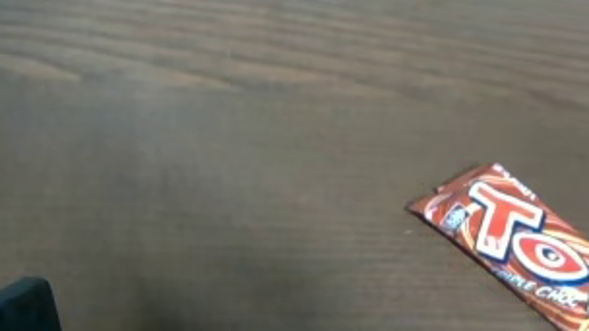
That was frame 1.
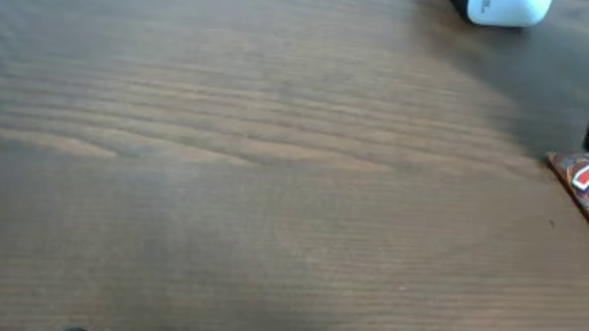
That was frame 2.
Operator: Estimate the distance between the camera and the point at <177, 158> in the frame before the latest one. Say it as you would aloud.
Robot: Twenty-nine centimetres
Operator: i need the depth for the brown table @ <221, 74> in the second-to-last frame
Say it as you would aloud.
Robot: Thirty-three centimetres
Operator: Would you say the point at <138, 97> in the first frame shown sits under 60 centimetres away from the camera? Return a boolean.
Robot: True
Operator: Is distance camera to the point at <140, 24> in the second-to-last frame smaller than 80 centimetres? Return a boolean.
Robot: True
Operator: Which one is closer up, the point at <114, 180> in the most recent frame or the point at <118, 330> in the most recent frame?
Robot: The point at <118, 330> in the most recent frame
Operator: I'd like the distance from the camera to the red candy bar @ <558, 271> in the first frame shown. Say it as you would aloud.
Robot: Twenty-six centimetres
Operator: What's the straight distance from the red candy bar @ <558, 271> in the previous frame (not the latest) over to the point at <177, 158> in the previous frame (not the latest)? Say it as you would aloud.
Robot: Seventeen centimetres
